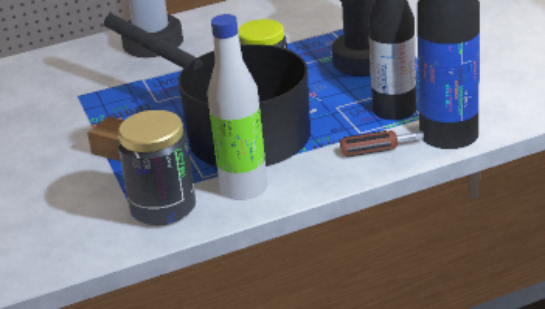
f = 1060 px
Q1. Any idea how far the screwdriver at (374, 142) is from point (138, 180)? Answer in feet. Round it.
A1. 1

Q2. How far off is the bottle at (392, 42) from whoever took this picture? Answer in feet. Round it.
A2. 4

Q3. How far is the bottle at (392, 42) to point (395, 207)? Answer in feet. Round it.
A3. 4

Q4. What depth would a depth sensor at the camera report for point (305, 98)? Answer in feet. Round it.
A4. 4

Q5. does point (138, 180) exceed 6 feet in distance from the camera
(Y/N)
A5. N

